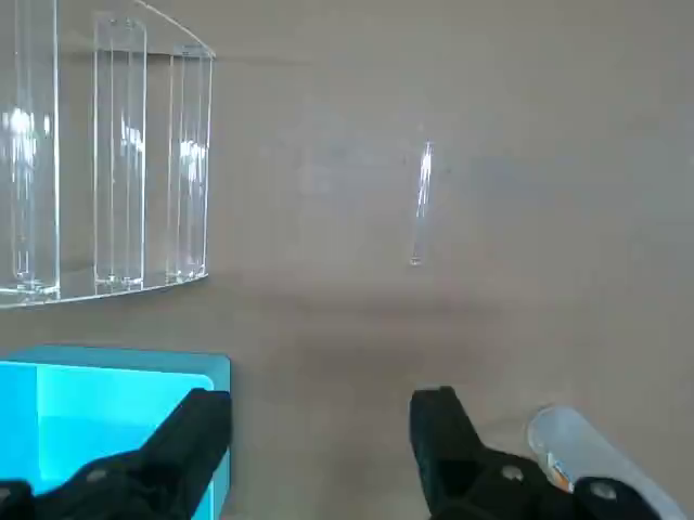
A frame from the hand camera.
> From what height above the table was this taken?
60.6 cm.
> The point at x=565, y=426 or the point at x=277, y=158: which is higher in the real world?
The point at x=565, y=426.
